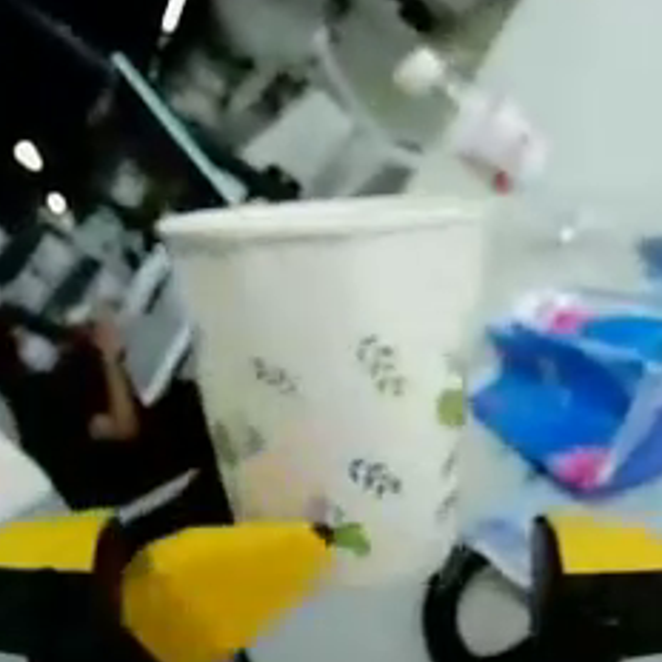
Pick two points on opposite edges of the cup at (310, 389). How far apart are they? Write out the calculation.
Real span ≈ 5.0 cm
Edge pixels: (201, 389), (463, 389)
Span in the image = 463 − 201 = 262 px
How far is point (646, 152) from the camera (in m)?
0.406
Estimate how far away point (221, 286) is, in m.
0.104
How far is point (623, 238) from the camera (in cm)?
37.9
